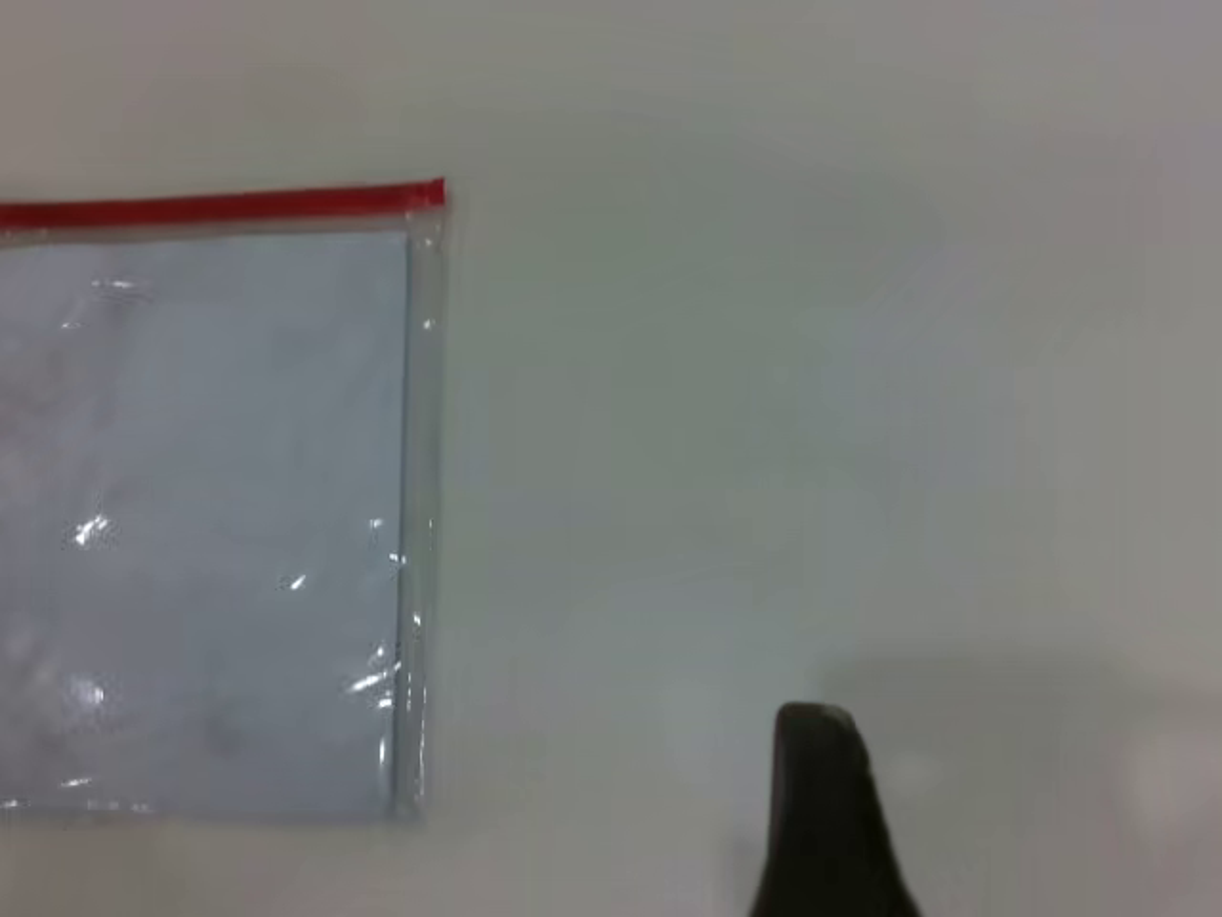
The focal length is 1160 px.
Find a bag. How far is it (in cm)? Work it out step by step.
Position in the image: (210, 516)
Edge pixels: (224, 195), (224, 818)
Span in the image = 818 - 195 = 623 px
True span ≈ 23.8 cm
Depth = focal length * true span / span in the image = 1160 * 23.8 / 623 = 44.3 cm
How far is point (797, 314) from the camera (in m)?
0.430
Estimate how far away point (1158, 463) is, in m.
0.401
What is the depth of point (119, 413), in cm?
45.2
